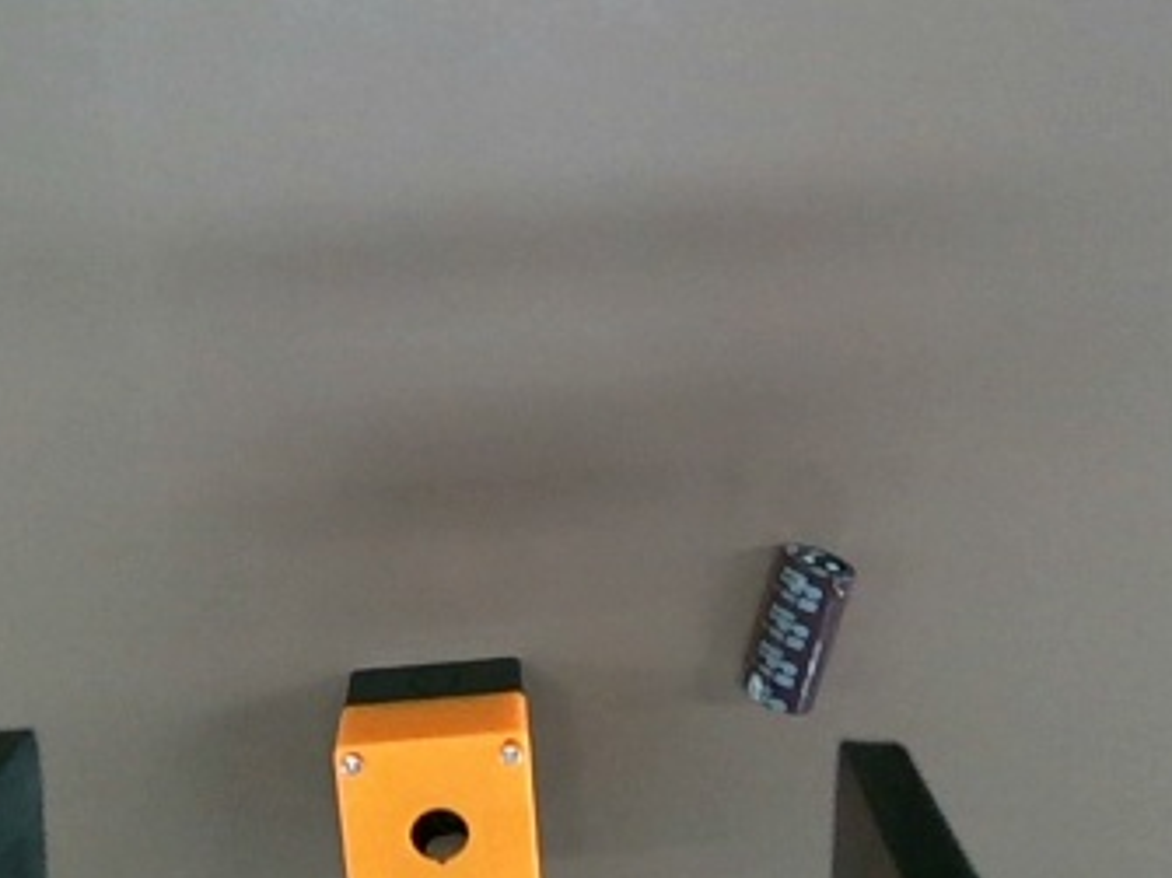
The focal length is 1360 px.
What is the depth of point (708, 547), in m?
0.556
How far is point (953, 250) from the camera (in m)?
0.539
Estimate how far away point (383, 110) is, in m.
0.516
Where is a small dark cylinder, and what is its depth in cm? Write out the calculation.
Position in the image: (802, 624)
Endpoints: (767, 709), (820, 546)
Size in pixels = √((820 − 767)² + (709 − 546)²) = 171 px
Physical size ≈ 6.9 cm
Distance from the camera = focal length × physical size ÷ size in pixels = 1360 × 6.9 ÷ 171 = 54.9 cm
